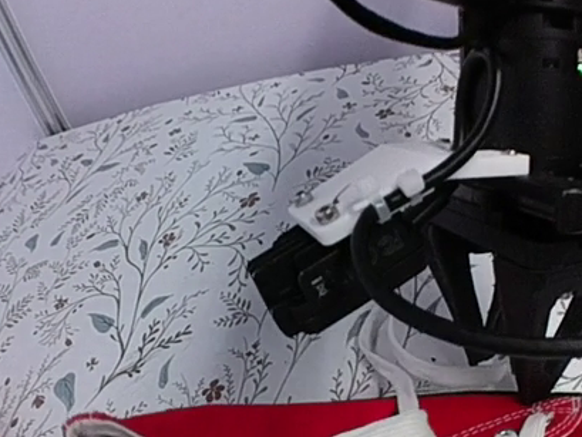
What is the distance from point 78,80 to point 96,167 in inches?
9.70

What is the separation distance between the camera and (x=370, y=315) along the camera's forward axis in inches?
10.98

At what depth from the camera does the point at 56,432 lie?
0.27 meters

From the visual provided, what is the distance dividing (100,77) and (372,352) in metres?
0.63

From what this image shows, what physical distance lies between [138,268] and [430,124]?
0.924 feet

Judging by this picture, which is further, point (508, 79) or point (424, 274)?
point (424, 274)

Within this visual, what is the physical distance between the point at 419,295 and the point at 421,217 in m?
0.15

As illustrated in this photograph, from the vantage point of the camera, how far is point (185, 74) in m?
0.68

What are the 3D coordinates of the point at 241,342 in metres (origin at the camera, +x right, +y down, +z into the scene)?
(-0.031, 0.075, 0.288)

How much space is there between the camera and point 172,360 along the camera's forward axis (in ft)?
0.95

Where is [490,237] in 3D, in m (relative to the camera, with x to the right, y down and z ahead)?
(0.068, 0.006, 0.156)

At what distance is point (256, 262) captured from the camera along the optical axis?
14.4 centimetres

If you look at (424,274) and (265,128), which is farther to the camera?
(265,128)

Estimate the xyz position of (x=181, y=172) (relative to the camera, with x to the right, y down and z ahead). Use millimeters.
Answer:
(-109, -46, 476)

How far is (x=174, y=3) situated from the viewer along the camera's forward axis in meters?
0.61

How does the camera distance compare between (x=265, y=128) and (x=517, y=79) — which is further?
(x=265, y=128)

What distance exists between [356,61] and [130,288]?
1.412 ft

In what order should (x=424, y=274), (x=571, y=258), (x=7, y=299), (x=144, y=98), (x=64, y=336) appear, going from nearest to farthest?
(x=571, y=258) → (x=424, y=274) → (x=64, y=336) → (x=7, y=299) → (x=144, y=98)

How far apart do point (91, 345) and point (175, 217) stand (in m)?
0.14

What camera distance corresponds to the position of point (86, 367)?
0.30m

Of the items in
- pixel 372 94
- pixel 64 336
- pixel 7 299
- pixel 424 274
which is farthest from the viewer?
pixel 372 94

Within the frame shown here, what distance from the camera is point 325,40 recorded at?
2.015 ft

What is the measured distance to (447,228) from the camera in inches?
7.15
